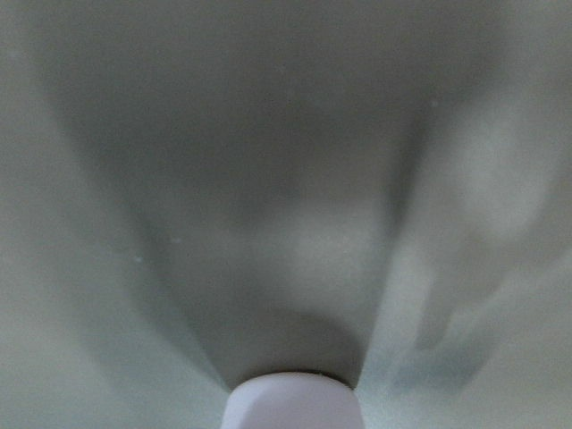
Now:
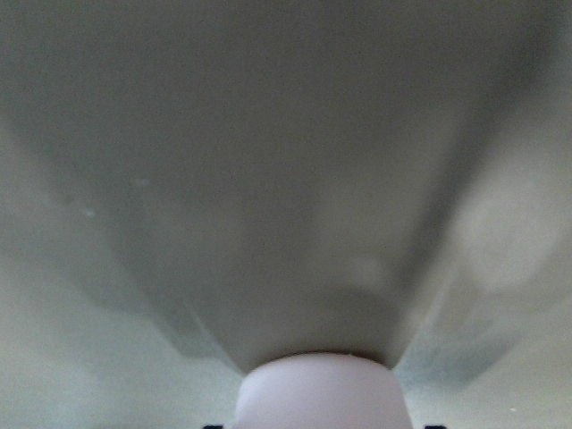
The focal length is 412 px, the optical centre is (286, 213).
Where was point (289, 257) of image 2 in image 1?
[268, 291]
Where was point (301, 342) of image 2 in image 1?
[281, 363]
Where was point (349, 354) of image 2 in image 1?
[319, 373]
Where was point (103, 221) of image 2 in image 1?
[133, 261]
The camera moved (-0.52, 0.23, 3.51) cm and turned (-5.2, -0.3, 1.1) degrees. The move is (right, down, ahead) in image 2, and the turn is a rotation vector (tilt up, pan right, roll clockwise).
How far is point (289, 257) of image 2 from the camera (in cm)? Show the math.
Same point in image 1: (268, 291)
Lens distortion: small
Without the rotation = (268, 291) rotated by (5.2, 0.3, -1.1) degrees = (272, 253)
Shift in x = 272 - 289 = -17 px
Pixels from centre = 272 - 286 = -14 px
Depth = (focal length * move right - pixels from centre * move ahead) / shift = (412 * (-0.52) - (-14) * 3.51) / (-17) = (-214.24 - (-49.14)) / (-17) = -165.1 / (-17) = 9.7 cm
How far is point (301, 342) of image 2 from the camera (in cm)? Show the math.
Same point in image 1: (281, 363)
Lens distortion: small
Without the rotation = (281, 363) rotated by (5.2, 0.3, -1.1) degrees = (286, 322)
Shift in y = 322 - 342 = -20 px
Pixels from centre = 322 - 213 = 109 px
Depth = (focal length * move down - pixels from centre * move ahead) / shift = (412 * 0.23 - 109 * 3.51) / (-20) = (94.76 - 382.59) / (-20) = -287.83 / (-20) = 14.4 cm
